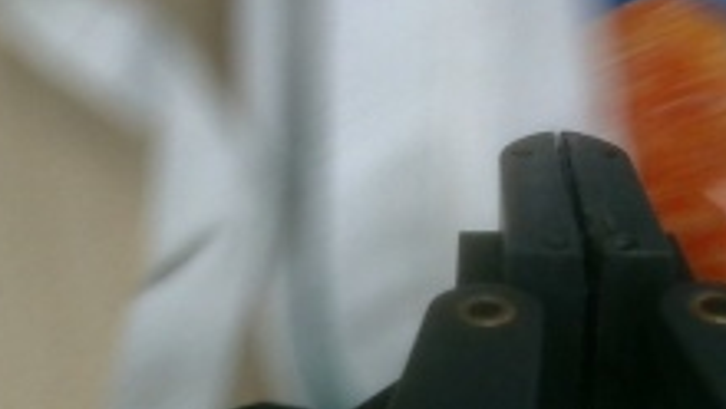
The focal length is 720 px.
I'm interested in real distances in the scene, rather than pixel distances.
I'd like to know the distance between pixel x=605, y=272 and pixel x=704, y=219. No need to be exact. 5 cm
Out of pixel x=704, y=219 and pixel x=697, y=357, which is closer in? Pixel x=697, y=357
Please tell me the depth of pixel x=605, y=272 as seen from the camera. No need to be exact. 7 cm
